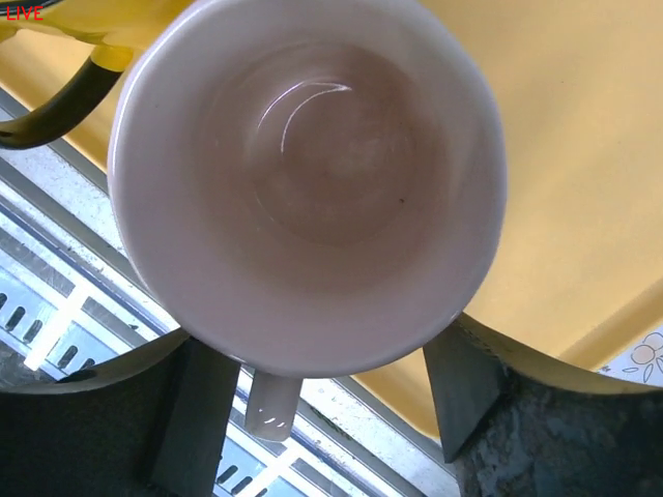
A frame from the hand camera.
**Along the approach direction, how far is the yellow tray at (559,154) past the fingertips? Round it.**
Approximately 2 inches.

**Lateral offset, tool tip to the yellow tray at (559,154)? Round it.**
4 inches right to line up with the yellow tray at (559,154).

